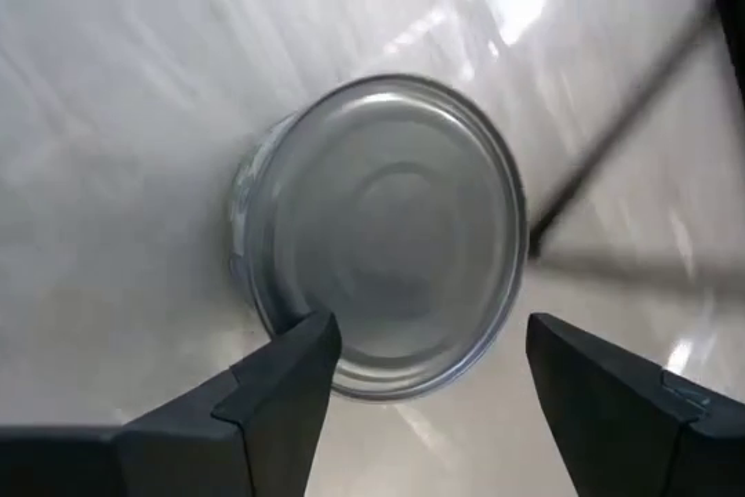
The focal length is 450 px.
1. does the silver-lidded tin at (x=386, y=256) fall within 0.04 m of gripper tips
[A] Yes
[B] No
A
